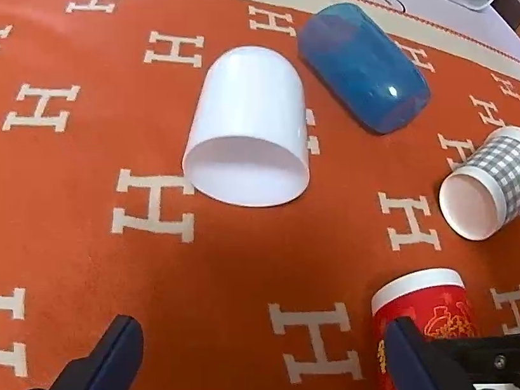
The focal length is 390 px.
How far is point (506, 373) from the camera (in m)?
0.12
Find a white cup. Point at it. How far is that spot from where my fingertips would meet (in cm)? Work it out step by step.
Where the fingertips would meet: pixel (265, 315), depth: about 13.1 cm
White cup: pixel (244, 155), depth: about 20.7 cm
Ahead = object depth - fingertip depth = 20.7 - 13.1 = 7.6 cm
Right of the fingertips: about -1.1 cm
Down from the fingertips: about -6.5 cm
Total distance = sqrt(ahead^2 + right^2 + down^2) = sqrt(7.6^2 + (-1.1)^2 + (-6.5)^2) = 10.1 cm
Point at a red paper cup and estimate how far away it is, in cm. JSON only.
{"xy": [428, 296], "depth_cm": 18.0}
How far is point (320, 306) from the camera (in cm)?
21.8
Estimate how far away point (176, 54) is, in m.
0.30
